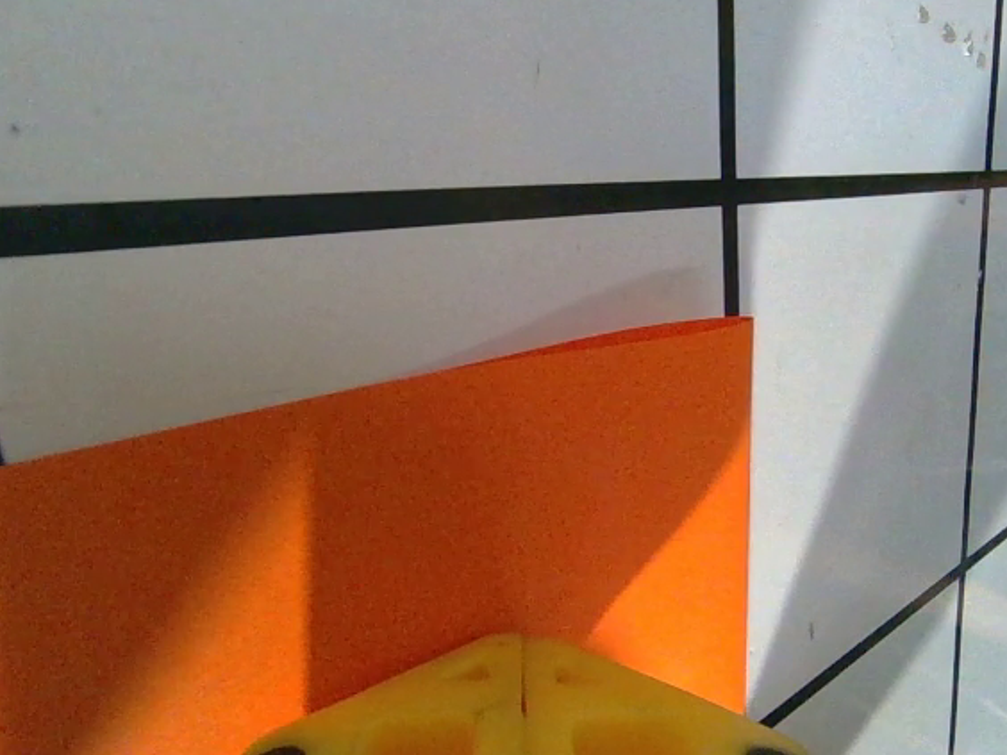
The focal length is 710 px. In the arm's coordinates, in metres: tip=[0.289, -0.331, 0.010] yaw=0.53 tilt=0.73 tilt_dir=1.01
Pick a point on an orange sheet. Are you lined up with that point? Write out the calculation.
Orange sheet: pixel (163, 595)
Spot straight below the gripper: (509, 670)
Error right in the image ≈ -0.042 m
Error up in the image ≈ 0.021 m
Image right, in the arm's axes = (cos(yaw), sin(yaw)) = (cos(0.53), sin(0.53)) = (0.863, 0.506)
Image up, in the arm's axes = (-sin(yaw), cos(yaw)) = (-0.506, 0.863)
Move = error right × image right + error up × image up = -0.042 × (0.863, 0.506) + 0.021 × (-0.506, 0.863) = (-0.047, -0.003) m
New position = tip + move = (0.289, -0.331) + (-0.047, -0.003) = (0.242, -0.334) m
Length of the move = √((-0.047)² + (-0.003)²) = 0.047 m
Lined up (within 0.02 m)? 0.047 ≥ 0.02, so no
